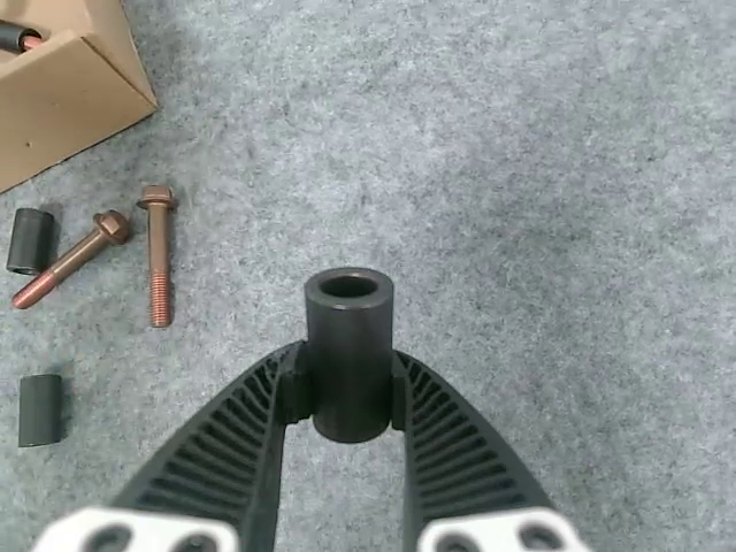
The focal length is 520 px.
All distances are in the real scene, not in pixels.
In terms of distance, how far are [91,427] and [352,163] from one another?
191 mm

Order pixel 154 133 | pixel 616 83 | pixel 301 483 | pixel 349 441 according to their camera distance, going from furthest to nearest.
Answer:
pixel 154 133 > pixel 616 83 > pixel 301 483 > pixel 349 441

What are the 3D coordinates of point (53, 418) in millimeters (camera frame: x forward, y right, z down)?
(258, -161, 70)

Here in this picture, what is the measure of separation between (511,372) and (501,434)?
0.093 ft

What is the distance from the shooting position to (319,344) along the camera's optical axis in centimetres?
11.9

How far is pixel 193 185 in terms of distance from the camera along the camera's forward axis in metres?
0.289

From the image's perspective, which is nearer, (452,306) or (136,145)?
(452,306)

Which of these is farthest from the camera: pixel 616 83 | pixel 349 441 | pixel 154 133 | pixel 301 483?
pixel 154 133

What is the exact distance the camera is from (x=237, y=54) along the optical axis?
30.6 cm

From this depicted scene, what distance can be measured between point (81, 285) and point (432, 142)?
20.6cm

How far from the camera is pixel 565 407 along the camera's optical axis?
0.236 m

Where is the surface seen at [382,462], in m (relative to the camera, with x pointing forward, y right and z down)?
(0.241, 0.002, 0.087)

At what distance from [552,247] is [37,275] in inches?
10.65

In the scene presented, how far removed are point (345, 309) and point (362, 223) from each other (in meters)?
0.162

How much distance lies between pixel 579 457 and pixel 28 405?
264 mm

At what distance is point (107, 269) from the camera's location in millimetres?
285

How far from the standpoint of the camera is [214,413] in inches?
3.99

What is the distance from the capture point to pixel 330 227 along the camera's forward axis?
0.894ft

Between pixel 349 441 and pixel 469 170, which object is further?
pixel 469 170

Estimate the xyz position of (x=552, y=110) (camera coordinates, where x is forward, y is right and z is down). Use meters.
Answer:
(0.270, 0.090, -0.086)

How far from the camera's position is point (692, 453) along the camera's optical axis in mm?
224

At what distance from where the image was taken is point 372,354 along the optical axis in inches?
4.66

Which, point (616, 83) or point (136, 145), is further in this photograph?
point (136, 145)
